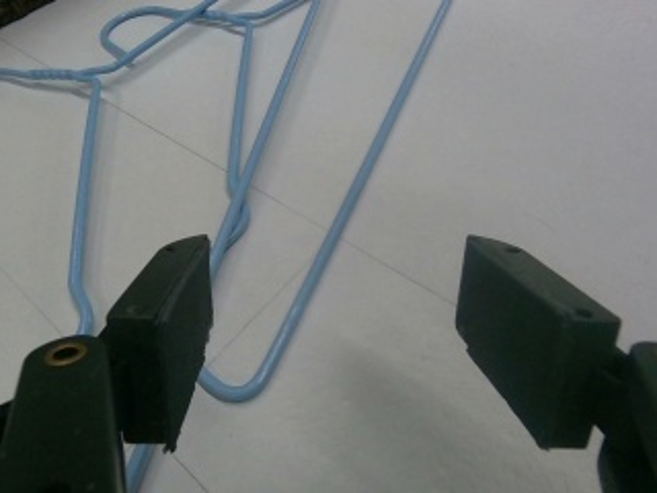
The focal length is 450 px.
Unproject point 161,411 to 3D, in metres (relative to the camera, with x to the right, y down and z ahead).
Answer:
(-0.026, 0.026, 0.068)

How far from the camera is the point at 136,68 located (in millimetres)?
246

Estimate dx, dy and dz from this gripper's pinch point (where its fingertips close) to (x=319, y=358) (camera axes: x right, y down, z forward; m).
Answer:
(-0.003, 0.030, 0.031)

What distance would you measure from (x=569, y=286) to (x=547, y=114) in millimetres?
157

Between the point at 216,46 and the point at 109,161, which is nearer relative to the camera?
the point at 109,161

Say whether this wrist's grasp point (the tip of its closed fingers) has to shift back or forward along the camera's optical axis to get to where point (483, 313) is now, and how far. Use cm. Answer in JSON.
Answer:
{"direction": "back", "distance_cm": 2.1}

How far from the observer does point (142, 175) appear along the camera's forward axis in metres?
0.196

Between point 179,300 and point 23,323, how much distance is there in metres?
0.119

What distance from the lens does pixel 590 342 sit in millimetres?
69

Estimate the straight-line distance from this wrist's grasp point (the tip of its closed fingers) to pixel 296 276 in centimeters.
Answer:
5.1

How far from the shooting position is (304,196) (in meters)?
0.185

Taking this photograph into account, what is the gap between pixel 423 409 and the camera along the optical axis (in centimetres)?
13.3

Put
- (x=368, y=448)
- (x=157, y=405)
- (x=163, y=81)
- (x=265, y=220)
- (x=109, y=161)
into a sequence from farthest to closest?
(x=163, y=81) > (x=109, y=161) > (x=265, y=220) > (x=368, y=448) > (x=157, y=405)

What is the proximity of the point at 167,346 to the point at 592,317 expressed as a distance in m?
0.064

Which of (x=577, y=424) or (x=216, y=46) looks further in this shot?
(x=216, y=46)

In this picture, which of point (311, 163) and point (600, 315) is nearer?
point (600, 315)

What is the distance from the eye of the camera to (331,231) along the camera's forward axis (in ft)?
0.568

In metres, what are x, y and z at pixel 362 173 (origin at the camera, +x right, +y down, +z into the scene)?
(0.014, -0.031, 0.191)

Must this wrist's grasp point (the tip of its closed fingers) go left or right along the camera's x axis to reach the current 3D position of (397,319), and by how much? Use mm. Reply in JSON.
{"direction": "right", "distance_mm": 22}

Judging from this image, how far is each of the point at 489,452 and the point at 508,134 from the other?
135 mm

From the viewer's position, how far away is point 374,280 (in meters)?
0.160

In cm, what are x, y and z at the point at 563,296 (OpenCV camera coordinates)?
(3.8, 0.8, 7.5)

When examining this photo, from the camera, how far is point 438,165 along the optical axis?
193 millimetres

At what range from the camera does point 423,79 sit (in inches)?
9.00

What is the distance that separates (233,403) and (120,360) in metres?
0.077

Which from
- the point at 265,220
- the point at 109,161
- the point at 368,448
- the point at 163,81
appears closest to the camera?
the point at 368,448

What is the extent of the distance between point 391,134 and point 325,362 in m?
0.112
